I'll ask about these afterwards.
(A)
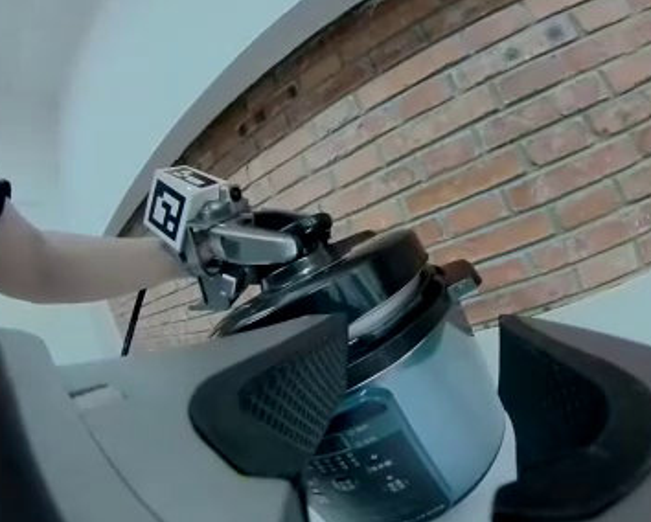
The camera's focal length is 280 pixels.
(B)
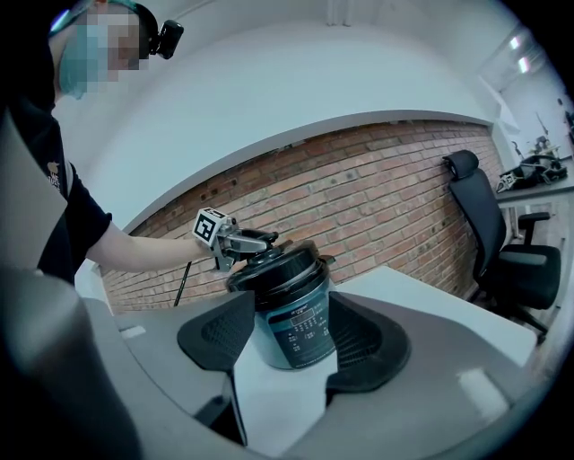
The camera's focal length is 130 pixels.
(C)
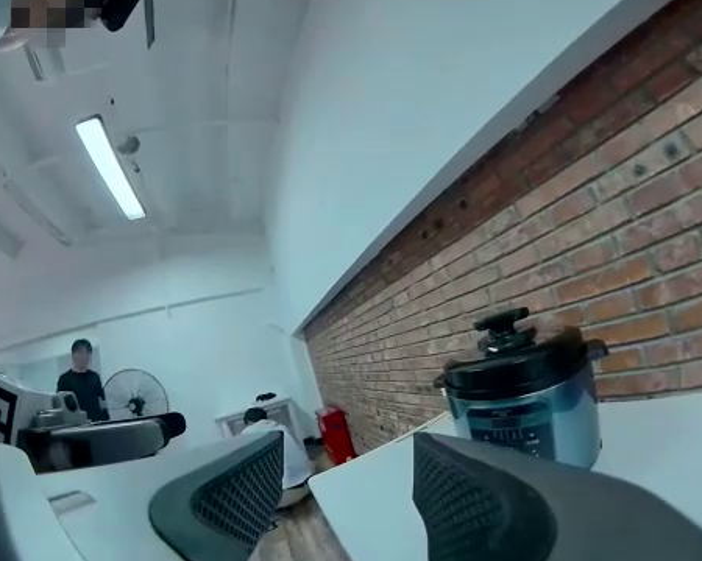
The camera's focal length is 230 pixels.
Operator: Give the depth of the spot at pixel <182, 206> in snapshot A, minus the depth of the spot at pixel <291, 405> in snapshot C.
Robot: -77.4in.
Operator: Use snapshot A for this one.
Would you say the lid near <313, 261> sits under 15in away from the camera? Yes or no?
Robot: Yes.
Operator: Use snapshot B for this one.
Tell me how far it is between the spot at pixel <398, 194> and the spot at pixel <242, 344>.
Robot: 31.0in.
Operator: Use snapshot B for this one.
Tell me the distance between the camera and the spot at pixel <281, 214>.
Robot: 23.9in.
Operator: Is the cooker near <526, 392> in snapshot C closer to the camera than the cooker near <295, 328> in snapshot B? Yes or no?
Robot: No.
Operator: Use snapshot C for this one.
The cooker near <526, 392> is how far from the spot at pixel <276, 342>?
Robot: 113.7in.
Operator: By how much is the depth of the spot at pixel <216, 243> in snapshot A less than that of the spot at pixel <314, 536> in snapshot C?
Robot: 22.9in.
